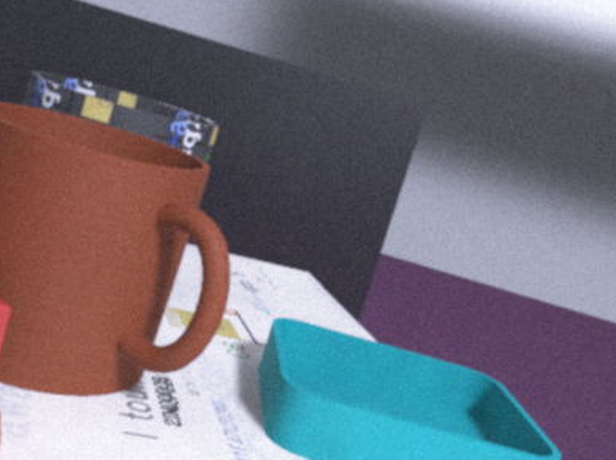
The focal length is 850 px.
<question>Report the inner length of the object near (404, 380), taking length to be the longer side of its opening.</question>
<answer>4.3in</answer>
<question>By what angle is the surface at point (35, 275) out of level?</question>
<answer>88°</answer>
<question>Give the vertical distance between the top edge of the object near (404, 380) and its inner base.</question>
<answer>0.8in</answer>
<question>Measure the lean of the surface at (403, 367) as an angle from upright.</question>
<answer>0°</answer>
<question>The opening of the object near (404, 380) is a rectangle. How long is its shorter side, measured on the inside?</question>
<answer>3.6in</answer>
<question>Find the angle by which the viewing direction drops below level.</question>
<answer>9°</answer>
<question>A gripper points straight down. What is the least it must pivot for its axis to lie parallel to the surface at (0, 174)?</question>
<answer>1°</answer>
